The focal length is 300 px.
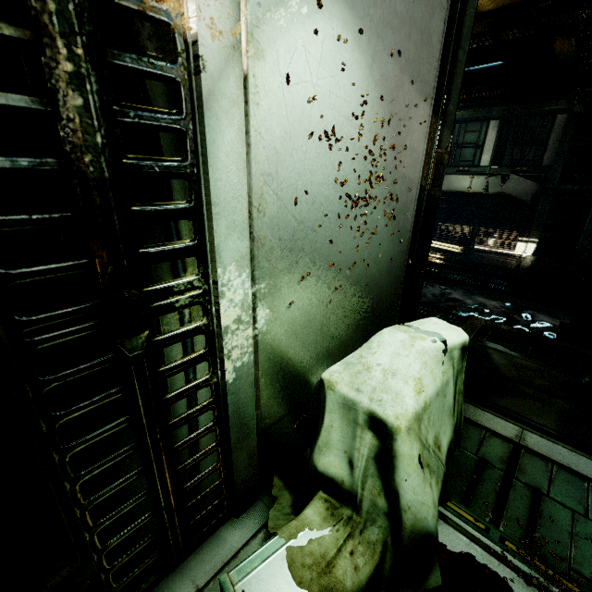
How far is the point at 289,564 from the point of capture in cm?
115

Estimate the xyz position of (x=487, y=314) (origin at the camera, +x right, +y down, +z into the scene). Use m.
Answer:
(5.03, 0.50, 7.80)

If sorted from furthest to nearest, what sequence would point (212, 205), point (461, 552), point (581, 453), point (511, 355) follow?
1. point (511, 355)
2. point (581, 453)
3. point (461, 552)
4. point (212, 205)

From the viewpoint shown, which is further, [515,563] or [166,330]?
[515,563]

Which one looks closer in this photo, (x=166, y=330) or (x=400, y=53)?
(x=166, y=330)

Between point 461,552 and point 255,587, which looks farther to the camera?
point 461,552

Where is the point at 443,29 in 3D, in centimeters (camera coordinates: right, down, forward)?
(91, -165, 183)

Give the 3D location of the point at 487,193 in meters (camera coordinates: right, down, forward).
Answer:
(7.13, -3.80, 10.99)

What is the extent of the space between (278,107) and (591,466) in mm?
2860

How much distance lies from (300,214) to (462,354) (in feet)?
3.60

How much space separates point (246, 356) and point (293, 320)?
336mm

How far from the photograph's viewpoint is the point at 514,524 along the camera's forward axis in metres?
1.62

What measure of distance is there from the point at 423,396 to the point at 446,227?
494 inches

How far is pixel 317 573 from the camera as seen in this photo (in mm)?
1126

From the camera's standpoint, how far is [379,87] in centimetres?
152

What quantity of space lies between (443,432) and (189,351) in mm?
1329

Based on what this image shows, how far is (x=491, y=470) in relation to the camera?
1.92 metres

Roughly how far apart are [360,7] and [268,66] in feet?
2.04

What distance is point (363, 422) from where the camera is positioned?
51.0 inches

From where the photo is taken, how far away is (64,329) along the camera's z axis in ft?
2.66

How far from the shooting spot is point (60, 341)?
0.81 m

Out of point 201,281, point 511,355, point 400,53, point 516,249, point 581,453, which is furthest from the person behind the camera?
point 516,249

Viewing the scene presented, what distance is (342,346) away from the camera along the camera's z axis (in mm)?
2006
